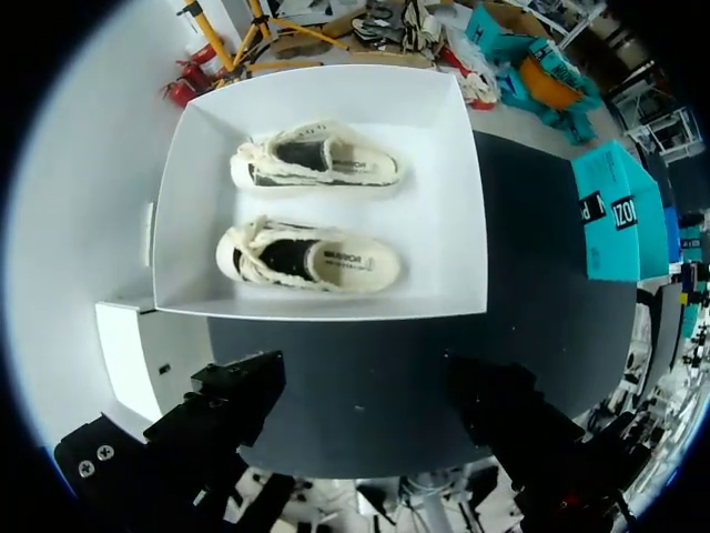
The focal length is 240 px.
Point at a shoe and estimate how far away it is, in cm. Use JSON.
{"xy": [264, 252], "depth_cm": 28.3}
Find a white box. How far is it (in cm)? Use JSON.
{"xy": [411, 110], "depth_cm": 29.1}
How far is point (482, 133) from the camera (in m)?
0.347
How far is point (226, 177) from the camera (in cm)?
32.9
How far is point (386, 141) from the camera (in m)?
0.339
